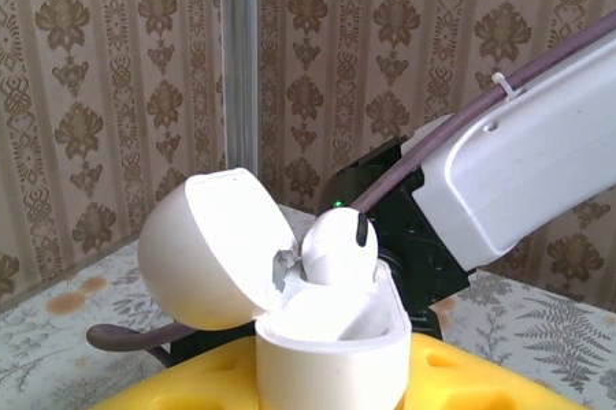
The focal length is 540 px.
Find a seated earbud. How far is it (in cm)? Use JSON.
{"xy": [334, 249], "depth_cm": 8.9}
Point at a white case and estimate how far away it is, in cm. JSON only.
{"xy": [329, 387], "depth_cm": 6.5}
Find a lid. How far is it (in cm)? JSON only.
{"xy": [200, 250], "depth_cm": 6.4}
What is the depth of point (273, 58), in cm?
84.2
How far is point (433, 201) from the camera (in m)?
0.23
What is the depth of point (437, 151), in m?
0.23
